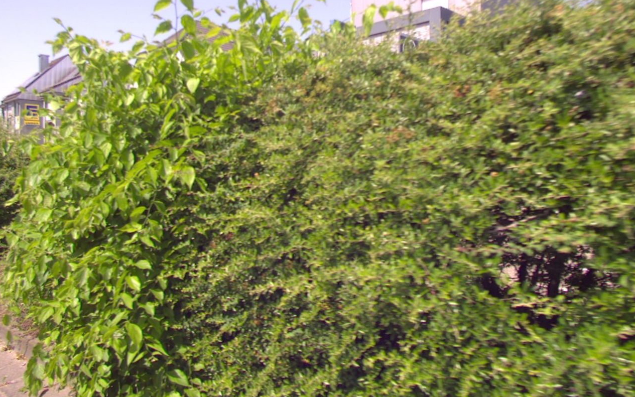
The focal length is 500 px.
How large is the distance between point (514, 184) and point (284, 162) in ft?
3.57

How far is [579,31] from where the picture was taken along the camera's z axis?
5.08 feet

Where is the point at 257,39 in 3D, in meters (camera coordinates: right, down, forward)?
(-0.37, -0.96, 2.99)

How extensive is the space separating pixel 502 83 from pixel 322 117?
879 millimetres

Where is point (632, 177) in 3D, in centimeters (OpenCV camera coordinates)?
(80, -5, 125)

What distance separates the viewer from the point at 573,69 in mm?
1413

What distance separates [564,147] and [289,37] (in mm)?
1972

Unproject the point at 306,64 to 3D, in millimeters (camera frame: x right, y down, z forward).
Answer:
(-582, -6697, 25009)

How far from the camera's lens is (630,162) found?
1262 millimetres

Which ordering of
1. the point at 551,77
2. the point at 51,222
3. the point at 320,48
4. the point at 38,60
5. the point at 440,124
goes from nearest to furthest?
1. the point at 551,77
2. the point at 440,124
3. the point at 320,48
4. the point at 51,222
5. the point at 38,60

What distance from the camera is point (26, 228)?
668cm

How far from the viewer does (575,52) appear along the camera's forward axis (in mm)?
1514

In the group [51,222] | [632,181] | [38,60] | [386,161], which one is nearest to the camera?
[632,181]

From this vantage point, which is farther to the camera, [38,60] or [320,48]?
[38,60]

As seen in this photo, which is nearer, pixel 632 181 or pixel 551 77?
pixel 632 181

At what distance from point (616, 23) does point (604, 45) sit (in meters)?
0.15

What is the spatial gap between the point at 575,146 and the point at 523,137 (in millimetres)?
467

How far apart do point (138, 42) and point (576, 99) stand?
2.01m

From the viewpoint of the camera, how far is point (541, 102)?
1405 mm

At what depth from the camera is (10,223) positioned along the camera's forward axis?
5.93m

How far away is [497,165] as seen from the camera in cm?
143

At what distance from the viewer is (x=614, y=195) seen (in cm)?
131

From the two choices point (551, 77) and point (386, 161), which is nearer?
point (551, 77)
